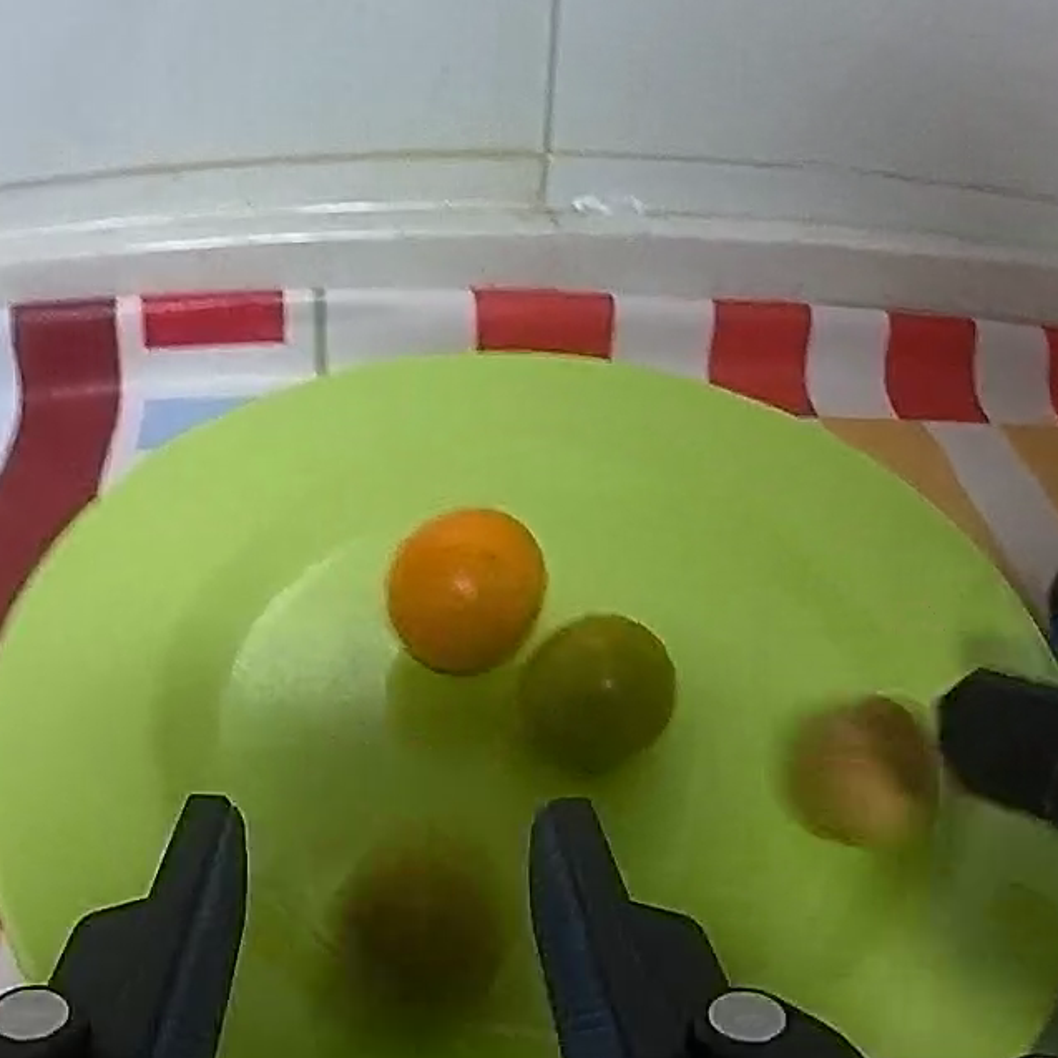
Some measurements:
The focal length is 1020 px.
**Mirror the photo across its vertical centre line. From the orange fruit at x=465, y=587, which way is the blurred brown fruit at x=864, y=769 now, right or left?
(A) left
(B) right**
(A)

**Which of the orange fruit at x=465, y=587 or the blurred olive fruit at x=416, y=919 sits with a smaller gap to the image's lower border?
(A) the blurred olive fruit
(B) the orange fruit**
(A)

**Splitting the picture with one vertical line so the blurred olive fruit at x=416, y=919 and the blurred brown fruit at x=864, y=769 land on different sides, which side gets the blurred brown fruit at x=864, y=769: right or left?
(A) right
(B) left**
(A)

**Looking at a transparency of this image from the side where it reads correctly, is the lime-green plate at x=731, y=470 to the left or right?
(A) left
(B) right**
(B)

